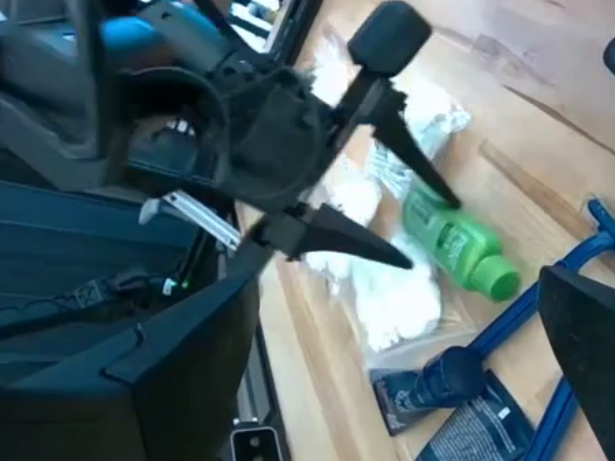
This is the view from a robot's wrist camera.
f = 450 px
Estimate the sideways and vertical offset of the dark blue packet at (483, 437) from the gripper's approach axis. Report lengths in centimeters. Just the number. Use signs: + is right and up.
+5.0, -13.5

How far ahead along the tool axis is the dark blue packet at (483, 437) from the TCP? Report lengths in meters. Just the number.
0.083

